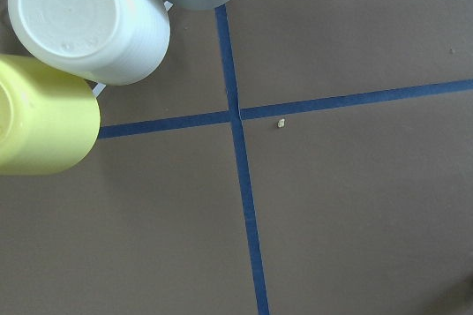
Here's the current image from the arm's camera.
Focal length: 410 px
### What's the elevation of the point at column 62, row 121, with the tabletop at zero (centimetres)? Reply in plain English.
Its height is 12.5cm.

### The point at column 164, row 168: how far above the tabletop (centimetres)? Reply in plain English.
Its height is 0.0cm.

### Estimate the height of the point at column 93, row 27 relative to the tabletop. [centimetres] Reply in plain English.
Its height is 15.3cm.

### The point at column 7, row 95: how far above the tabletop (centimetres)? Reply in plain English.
It's 15.6cm up.

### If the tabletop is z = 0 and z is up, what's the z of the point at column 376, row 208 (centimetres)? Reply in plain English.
It's 0.0cm up.

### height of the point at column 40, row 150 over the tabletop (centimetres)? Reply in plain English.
Its height is 13.7cm.

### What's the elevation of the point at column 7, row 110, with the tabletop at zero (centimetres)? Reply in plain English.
Its height is 15.6cm.

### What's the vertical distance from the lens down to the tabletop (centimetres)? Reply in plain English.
It's 35.9cm up.

